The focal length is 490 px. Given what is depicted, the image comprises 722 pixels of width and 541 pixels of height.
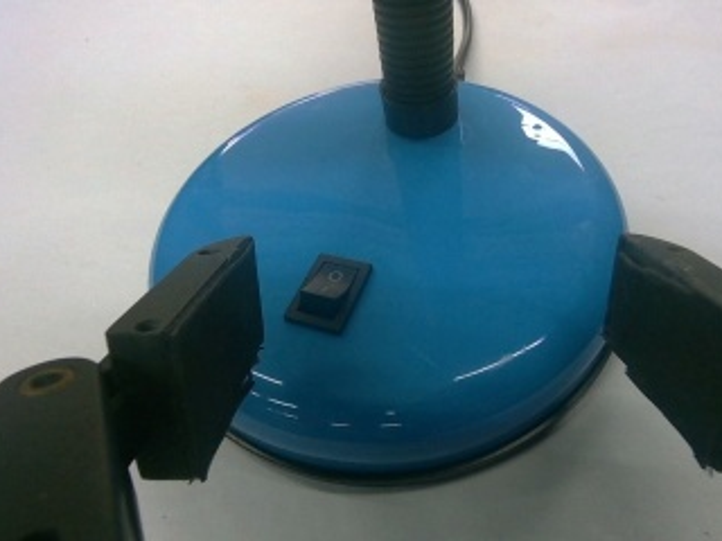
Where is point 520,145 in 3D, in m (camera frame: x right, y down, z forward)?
(0.049, -0.038, 0.147)

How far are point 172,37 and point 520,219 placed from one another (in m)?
0.245

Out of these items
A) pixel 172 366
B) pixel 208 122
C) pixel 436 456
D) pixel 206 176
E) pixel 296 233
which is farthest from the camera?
pixel 208 122

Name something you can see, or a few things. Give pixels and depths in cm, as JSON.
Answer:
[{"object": "black rocker switch", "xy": [328, 294], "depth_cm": 11.9}]

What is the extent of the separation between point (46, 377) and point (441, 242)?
0.090 m

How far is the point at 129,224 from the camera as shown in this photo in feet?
0.617

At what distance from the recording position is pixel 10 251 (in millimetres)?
188

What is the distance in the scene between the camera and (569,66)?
21.4 centimetres

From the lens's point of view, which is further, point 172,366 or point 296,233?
point 296,233

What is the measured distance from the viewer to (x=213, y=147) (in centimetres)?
21.1

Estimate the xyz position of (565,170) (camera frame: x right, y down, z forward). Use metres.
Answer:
(0.059, -0.029, 0.138)

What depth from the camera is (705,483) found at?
0.105 m

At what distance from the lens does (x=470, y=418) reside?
0.107 m

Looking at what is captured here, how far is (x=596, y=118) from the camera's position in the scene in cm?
18.9

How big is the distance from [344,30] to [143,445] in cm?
24.4

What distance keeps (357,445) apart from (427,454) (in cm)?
1.6

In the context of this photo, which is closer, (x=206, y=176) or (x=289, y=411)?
(x=289, y=411)

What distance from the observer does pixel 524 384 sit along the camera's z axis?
0.108 metres
